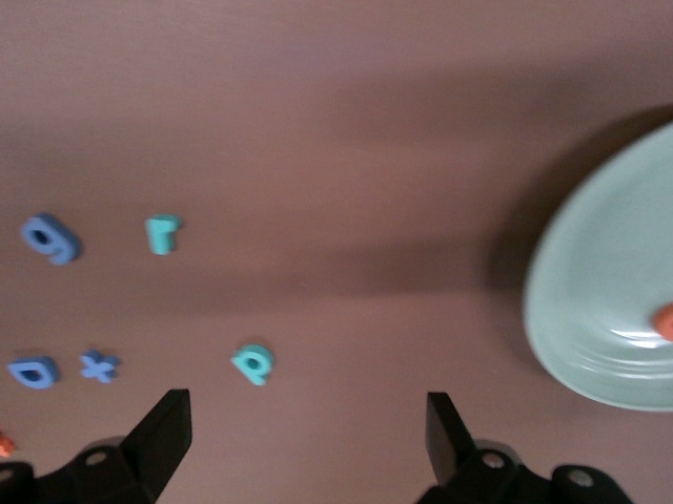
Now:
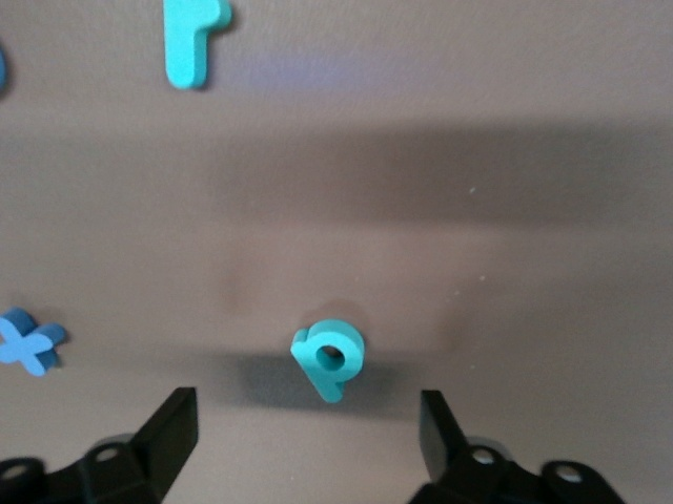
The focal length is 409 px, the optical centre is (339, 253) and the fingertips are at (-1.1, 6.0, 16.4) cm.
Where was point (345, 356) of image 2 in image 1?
[261, 363]
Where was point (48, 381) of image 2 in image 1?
[112, 385]
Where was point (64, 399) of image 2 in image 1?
[122, 394]
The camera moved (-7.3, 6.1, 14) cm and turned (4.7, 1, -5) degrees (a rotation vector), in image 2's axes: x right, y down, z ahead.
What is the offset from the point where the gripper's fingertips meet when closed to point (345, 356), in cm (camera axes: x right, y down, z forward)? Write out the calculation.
In image 1: (261, 363)
Lens distortion: small
With the camera's turn undone = (261, 363) rotated by (-4.7, -1, 5) degrees = (240, 392)
Disparity in x = 240 - 345 = -105 px
Pixels from centre = 240 - 339 = -99 px
Depth = (focal length * move right - pixels from centre * move ahead) / disparity = (409 * (-7.3) - (-99) * 14) / (-105) = (-2985.7 - (-1386)) / (-105) = -1599.7 / (-105) = 15.2 cm
Right of the camera = (x - centre x) * depth / focal length = (345 - 339) * 15.2 / 409 = 0.2 cm
Down from the camera = (y - centre y) * depth / focal length = (356 - 253) * 15.2 / 409 = 3.8 cm
Offset = (right, down, depth) - fingertips = (0.2, 3.8, 15.2) - (-1.1, 6.0, 16.4) = (1.3, -2.2, -1.2) cm
Would the fingertips close on that exact spot? no
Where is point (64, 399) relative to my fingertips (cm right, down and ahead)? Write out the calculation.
In image 1: (122, 394)
Lens distortion: small, but the shift is too small to rely on once the turn is undone
Depth ~ 18.7 cm
Right of the camera ~ -12.7 cm
Down from the camera ~ 6.8 cm
Offset = (right, down, depth) - fingertips = (-12.7, 6.8, 18.7) - (-1.1, 6.0, 16.4) = (-11.6, 0.8, 2.3) cm
Would the fingertips close on that exact spot? no
